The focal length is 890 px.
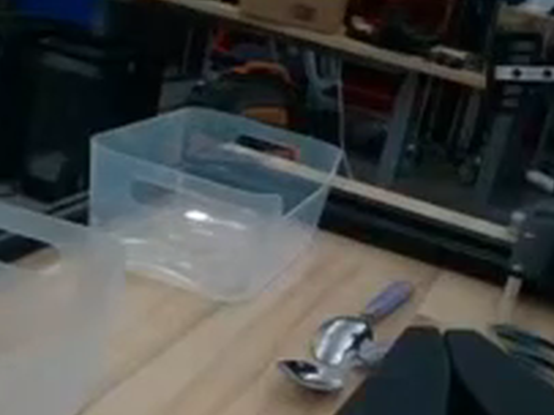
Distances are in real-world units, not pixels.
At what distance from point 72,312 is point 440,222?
0.392 m

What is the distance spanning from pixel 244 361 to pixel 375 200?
0.347 m

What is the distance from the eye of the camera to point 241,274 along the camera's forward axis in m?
0.629

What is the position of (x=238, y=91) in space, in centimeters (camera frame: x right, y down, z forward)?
(-11.1, -36.1, 279.7)

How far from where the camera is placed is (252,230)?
662 millimetres

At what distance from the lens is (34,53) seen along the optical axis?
3.041m

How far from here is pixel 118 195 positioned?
0.664 metres

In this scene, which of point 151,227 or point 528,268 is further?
point 528,268

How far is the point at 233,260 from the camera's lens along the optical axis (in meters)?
0.642

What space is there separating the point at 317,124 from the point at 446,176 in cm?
116.3

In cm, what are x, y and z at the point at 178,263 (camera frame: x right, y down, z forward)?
(-6.7, 4.0, 63.1)

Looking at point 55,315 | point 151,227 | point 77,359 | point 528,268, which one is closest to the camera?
point 77,359

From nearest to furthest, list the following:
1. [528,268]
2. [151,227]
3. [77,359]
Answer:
1. [77,359]
2. [151,227]
3. [528,268]

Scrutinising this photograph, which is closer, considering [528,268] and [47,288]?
[47,288]

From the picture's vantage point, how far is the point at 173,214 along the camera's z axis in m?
0.680

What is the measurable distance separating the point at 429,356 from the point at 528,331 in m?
0.585

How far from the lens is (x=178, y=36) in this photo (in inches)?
132.33

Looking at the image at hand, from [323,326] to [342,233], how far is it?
212 mm

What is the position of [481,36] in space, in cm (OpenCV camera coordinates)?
(68.4, -56.6, 289.1)

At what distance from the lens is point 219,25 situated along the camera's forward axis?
2.958m

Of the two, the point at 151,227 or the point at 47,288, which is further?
the point at 151,227

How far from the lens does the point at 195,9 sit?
116.17 inches

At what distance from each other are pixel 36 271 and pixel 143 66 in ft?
8.828
